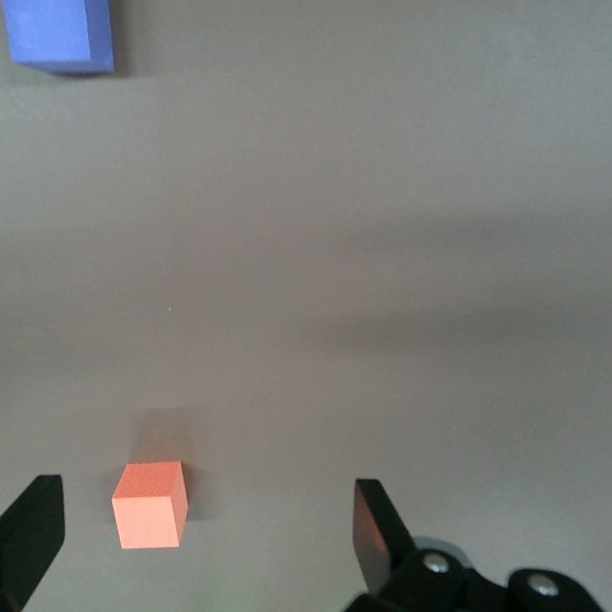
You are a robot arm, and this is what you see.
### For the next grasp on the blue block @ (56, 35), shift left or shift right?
Pretty sure it's left.

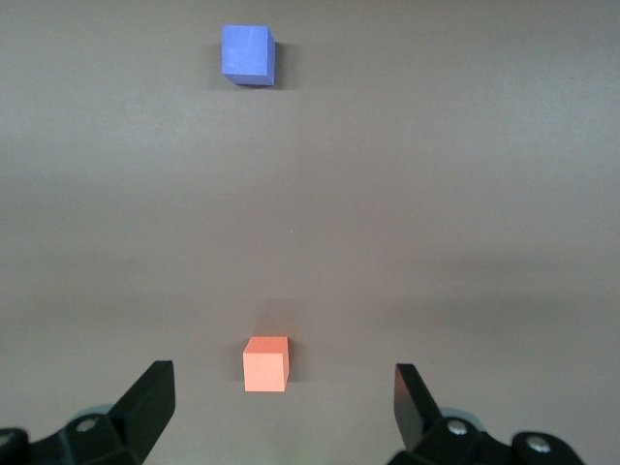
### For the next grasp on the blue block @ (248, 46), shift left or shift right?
Pretty sure it's left.

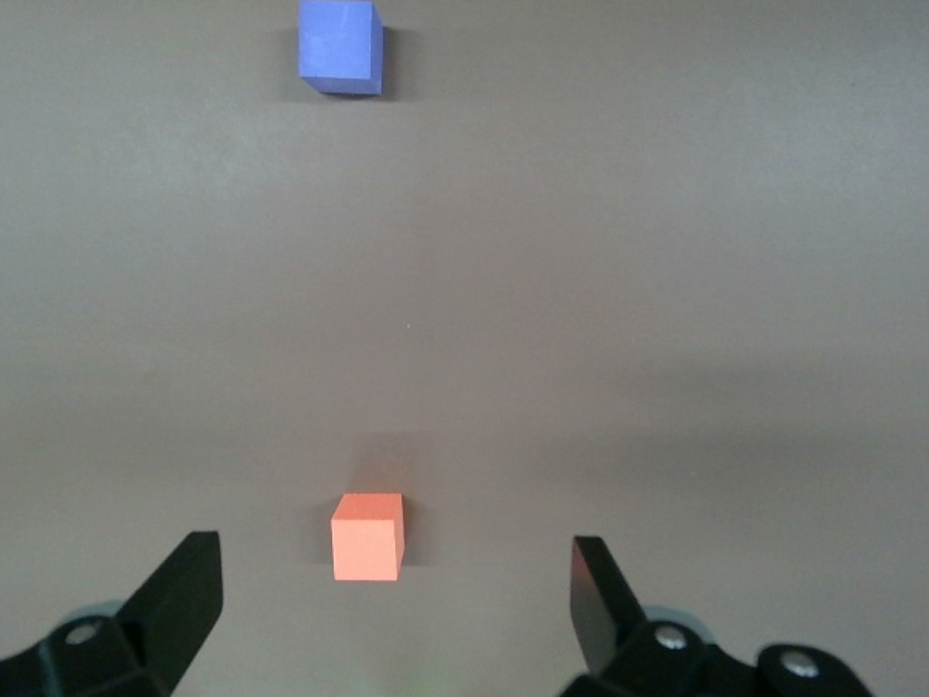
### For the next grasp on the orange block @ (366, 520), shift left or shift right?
Pretty sure it's left.

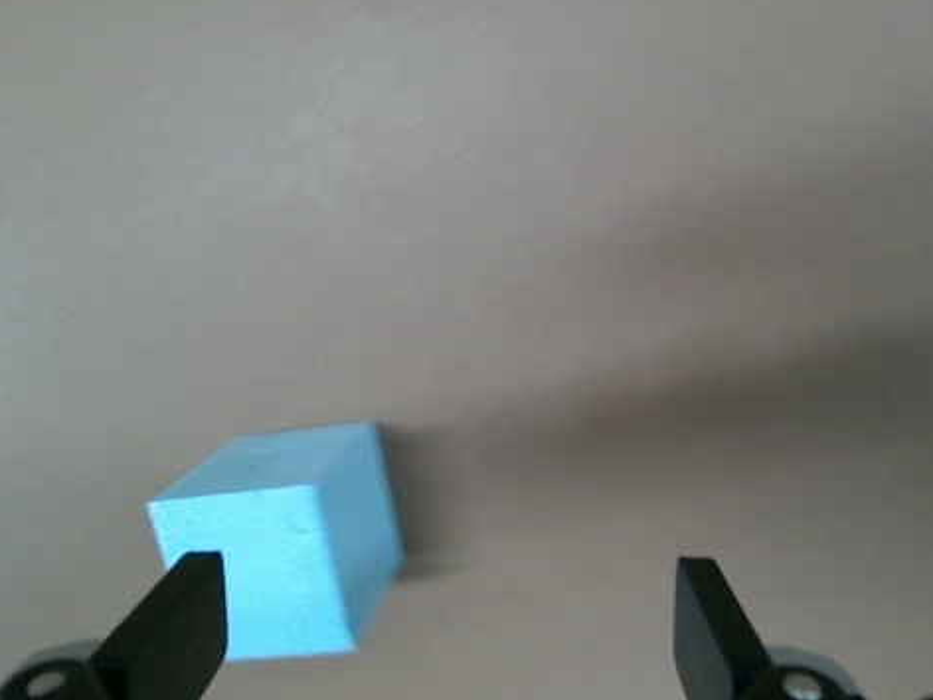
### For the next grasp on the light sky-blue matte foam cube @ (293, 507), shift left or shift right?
Pretty sure it's left.

